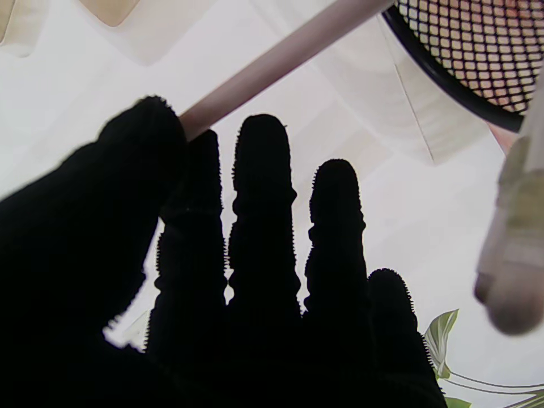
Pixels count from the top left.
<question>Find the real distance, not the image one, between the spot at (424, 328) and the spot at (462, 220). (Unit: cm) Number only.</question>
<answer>16.9</answer>
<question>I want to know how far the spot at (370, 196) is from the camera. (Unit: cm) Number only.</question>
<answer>39.7</answer>
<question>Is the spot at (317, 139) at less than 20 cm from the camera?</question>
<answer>No.</answer>
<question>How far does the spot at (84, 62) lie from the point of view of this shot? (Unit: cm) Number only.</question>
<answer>31.3</answer>
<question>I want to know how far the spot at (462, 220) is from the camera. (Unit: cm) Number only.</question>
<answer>40.3</answer>
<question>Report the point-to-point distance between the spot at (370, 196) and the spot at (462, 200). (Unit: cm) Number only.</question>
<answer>11.1</answer>
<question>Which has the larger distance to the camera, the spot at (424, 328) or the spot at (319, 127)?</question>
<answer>spot at (424, 328)</answer>
